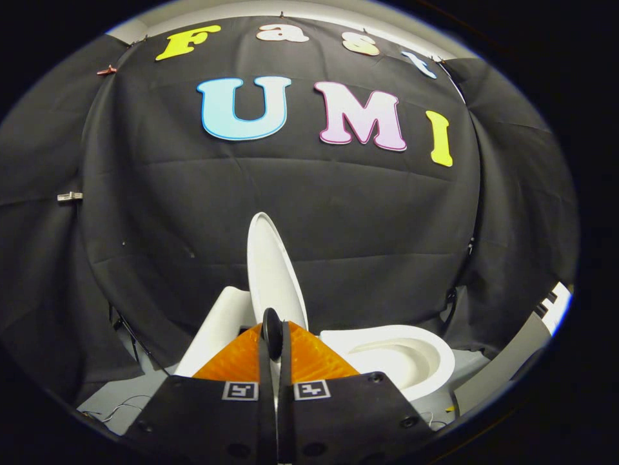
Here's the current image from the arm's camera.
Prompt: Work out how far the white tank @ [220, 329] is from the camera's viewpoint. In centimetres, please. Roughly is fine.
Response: 32 cm

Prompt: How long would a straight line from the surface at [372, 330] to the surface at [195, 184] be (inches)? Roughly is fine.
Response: 30 in

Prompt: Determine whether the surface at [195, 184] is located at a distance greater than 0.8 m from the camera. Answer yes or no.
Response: no

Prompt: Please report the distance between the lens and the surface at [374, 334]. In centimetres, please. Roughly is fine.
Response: 54 cm

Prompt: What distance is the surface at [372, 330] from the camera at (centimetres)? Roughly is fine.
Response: 55 cm

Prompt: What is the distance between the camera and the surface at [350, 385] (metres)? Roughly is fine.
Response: 0.06 m

